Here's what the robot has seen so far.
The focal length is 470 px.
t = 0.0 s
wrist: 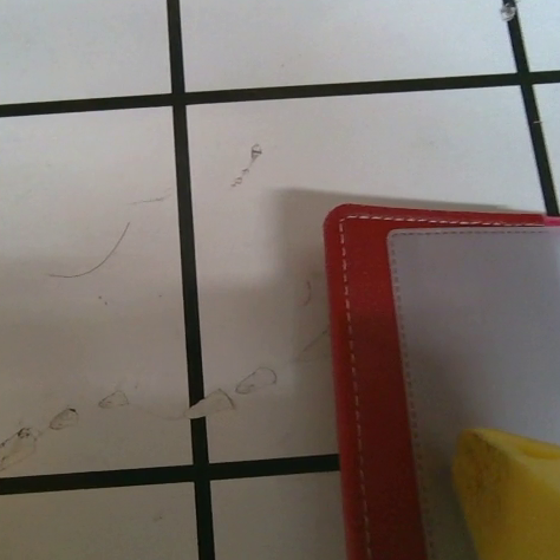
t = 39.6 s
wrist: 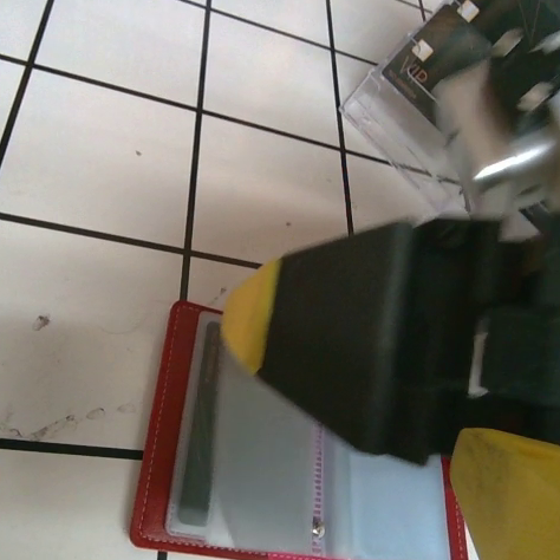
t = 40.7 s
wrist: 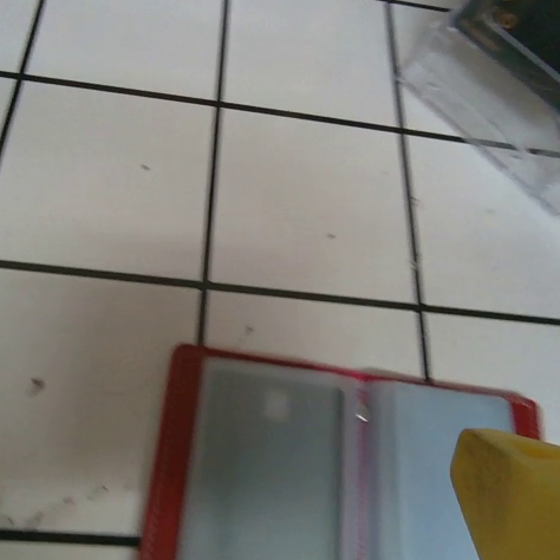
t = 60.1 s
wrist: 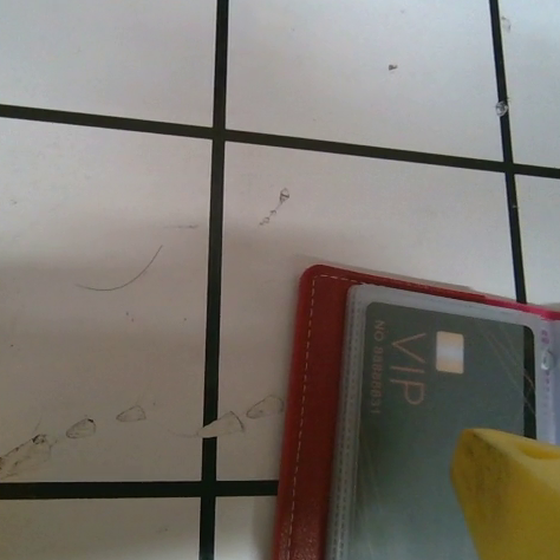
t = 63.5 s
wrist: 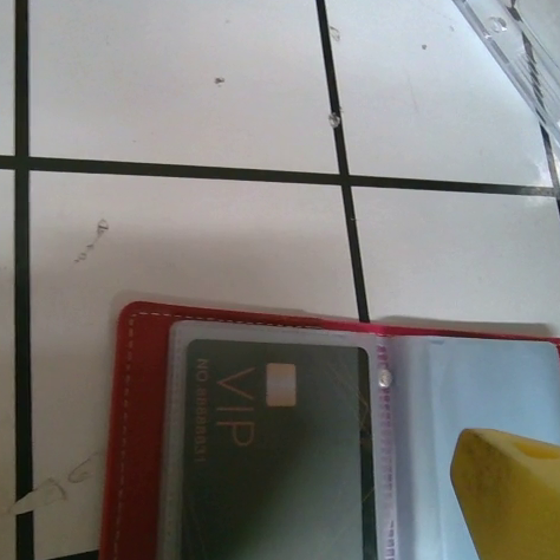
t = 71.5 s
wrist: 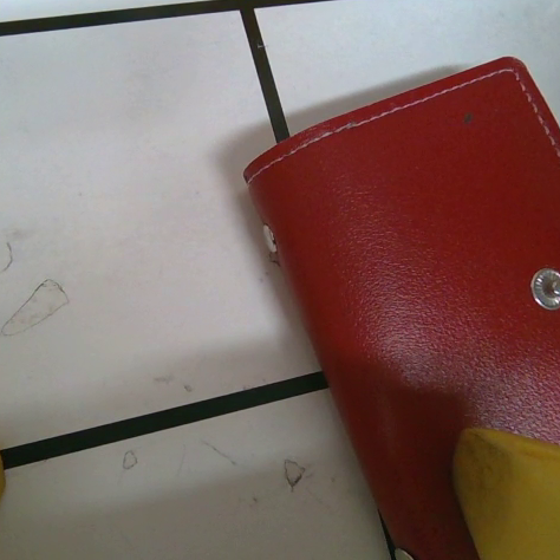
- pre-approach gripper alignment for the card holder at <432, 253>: Right: 43 millimetres, up: 34 millimetres.
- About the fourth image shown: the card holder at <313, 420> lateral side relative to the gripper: Right.
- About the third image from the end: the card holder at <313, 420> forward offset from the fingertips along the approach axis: 25 millimetres.
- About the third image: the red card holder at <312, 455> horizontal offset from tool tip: Right: 35 millimetres.
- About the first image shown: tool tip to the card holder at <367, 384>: 36 millimetres.
